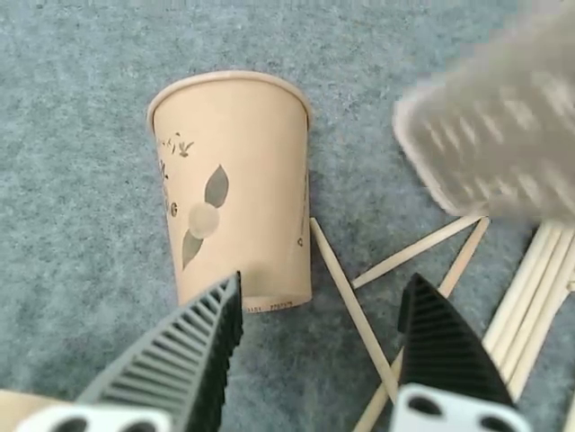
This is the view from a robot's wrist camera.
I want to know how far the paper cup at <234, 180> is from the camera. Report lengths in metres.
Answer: 0.145
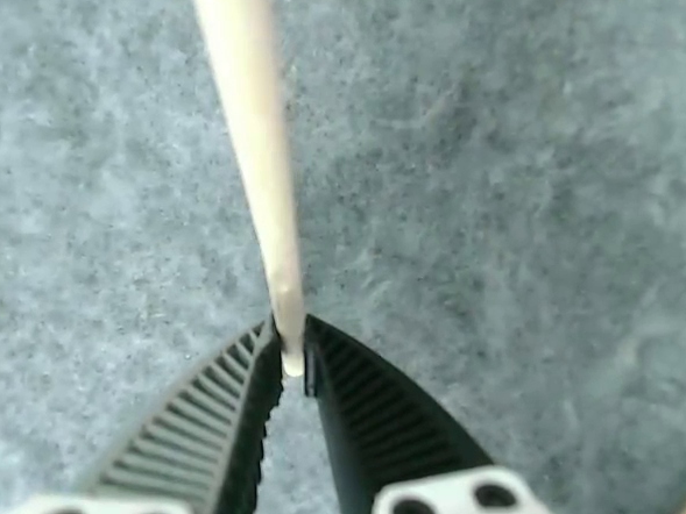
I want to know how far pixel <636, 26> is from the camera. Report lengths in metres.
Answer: 0.110
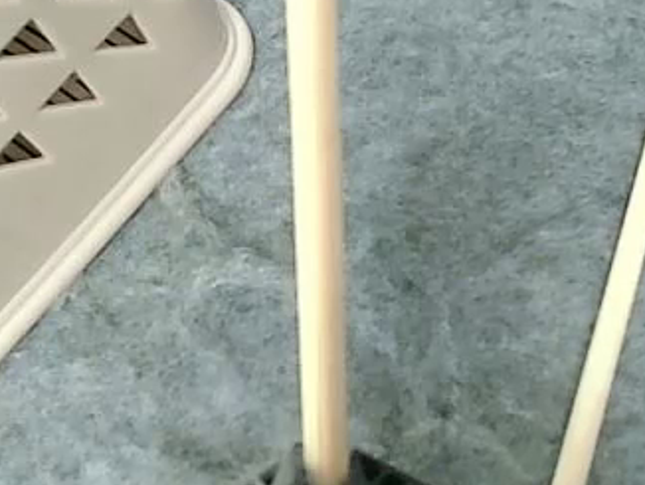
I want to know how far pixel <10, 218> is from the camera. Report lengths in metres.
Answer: 0.172
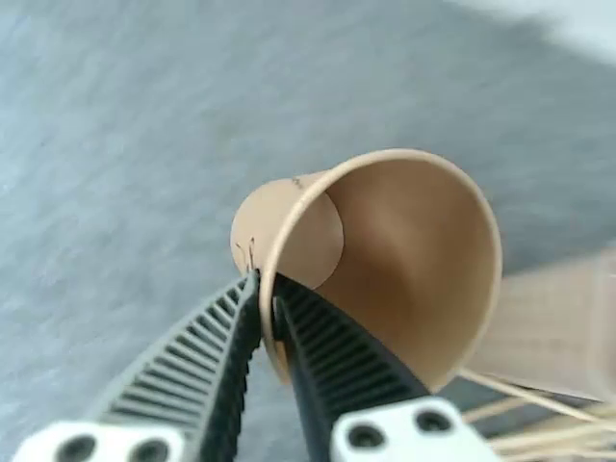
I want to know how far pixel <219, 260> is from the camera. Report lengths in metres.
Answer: 0.316
